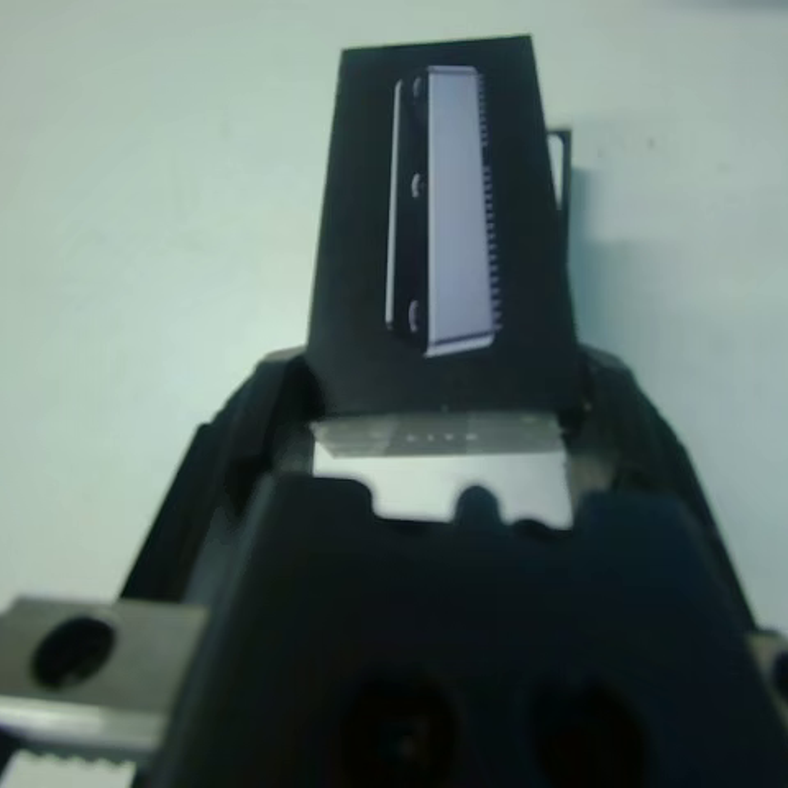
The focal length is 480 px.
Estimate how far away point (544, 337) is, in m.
0.099
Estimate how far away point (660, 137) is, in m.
0.209
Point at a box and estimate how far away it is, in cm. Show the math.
Pixel: (442, 316)
Edges: (321, 230), (564, 224)
Span in the image = sqrt((564 - 321)^2 + (230 - 224)^2) = 243 px
True span ≈ 5.6 cm
Depth = focal length * true span / span in the image = 480 * 5.6 / 243 = 11.1 cm
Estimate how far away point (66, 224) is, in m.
0.281
